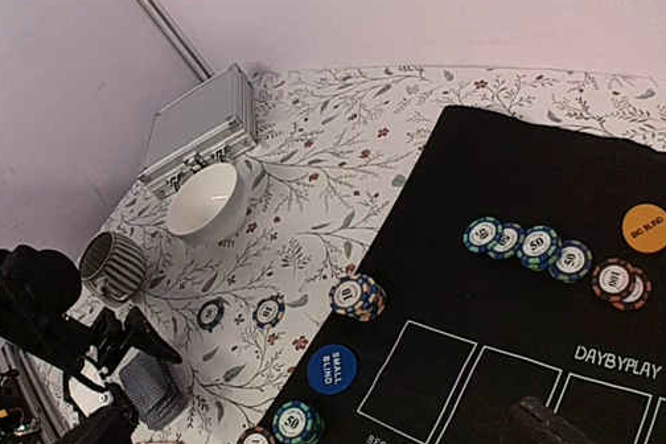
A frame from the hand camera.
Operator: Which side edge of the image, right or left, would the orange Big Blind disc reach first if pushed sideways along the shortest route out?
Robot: Right.
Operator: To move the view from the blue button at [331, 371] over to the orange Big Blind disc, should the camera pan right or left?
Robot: Right.
